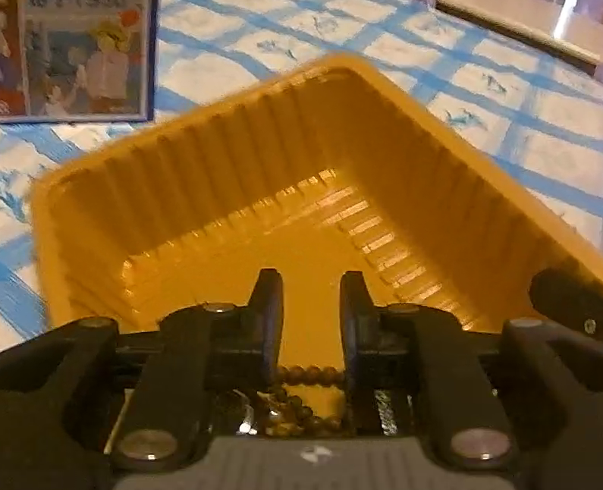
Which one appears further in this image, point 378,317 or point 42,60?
point 42,60

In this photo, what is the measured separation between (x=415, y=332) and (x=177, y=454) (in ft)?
0.158

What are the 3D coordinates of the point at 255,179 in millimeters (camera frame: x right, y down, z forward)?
(-27, -38, 331)

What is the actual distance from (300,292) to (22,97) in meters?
0.272

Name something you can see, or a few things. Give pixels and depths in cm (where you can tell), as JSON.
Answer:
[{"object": "dark bead bracelet", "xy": [303, 380]}, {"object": "ribbed yellow tray", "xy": [299, 149], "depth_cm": 33.4}]

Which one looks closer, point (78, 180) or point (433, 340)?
point (433, 340)

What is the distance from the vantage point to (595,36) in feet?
3.515

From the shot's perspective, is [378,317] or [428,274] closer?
[378,317]

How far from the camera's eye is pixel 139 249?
32.1 centimetres

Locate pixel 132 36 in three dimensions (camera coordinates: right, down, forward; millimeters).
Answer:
(-127, -151, 385)

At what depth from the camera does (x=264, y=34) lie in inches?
23.65

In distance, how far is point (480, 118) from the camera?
523 mm

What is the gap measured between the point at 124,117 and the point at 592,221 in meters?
0.387

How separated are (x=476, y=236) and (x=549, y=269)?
48 millimetres

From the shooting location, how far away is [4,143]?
38.0 cm

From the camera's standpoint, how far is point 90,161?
29.0 cm

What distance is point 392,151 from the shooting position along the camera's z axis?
30.2 cm

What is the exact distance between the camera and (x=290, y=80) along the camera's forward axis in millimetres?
317
